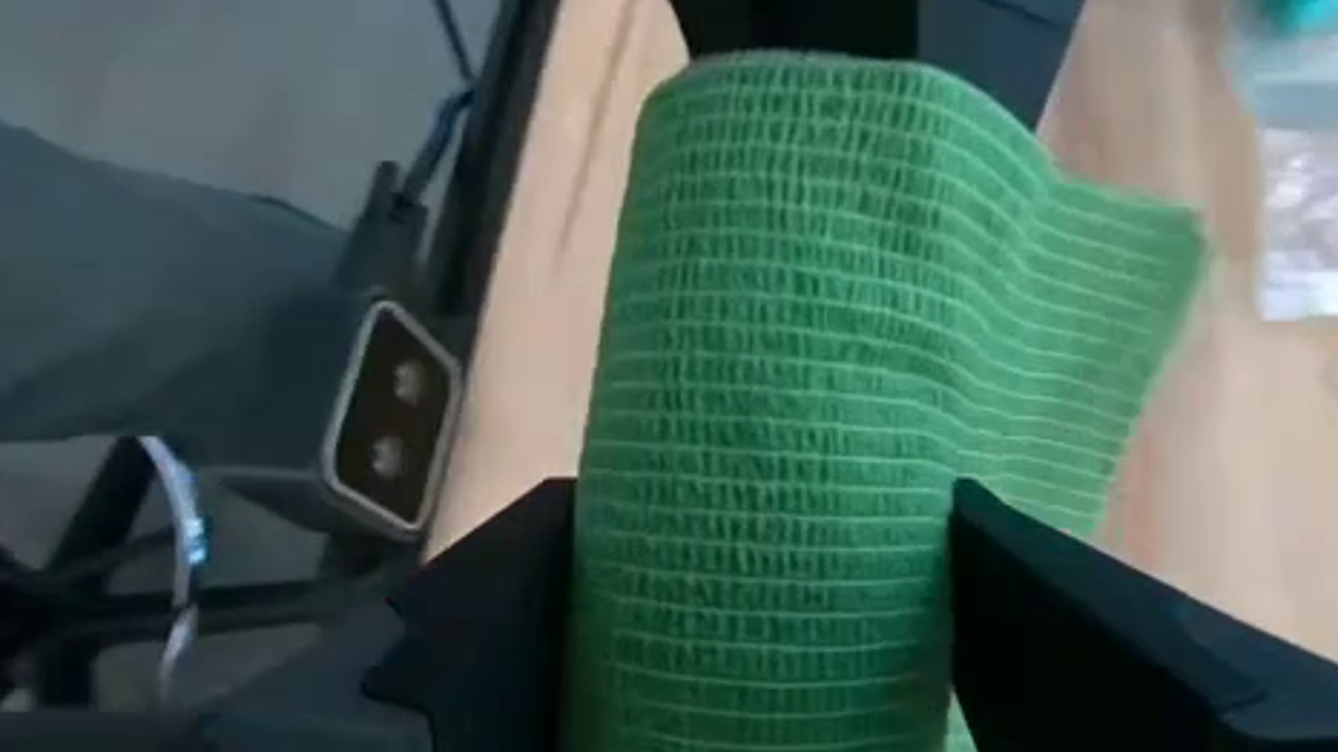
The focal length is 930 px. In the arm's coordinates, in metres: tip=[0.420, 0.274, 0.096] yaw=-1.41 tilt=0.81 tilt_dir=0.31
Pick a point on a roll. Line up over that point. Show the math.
Roll: at (745, 675)
Where the gripper would land: (763, 516)
Error right in the picture ~ 0.000 m
Error up in the picture ~ -0.021 m
Picture right, in the arm's axes = (cos(yaw), sin(yaw)) = (cos(-1.41), sin(-1.41)) = (0.160, -0.987)
Picture up, in the arm's axes = (-sin(yaw), cos(yaw)) = (0.987, 0.160)
Move = error right * picture right + error up * picture up = 0.000 * (0.160, -0.987) + (-0.021) * (0.987, 0.160) = (-0.021, -0.003) m
New position = tip + move = (0.420, 0.274) + (-0.021, -0.003) = (0.399, 0.271) m
Length of the move = sqrt((-0.021)**2 + (-0.003)**2) = 0.021 m
Lined up before the move (within 0.02 m)? 0.021 >= 0.02, so no
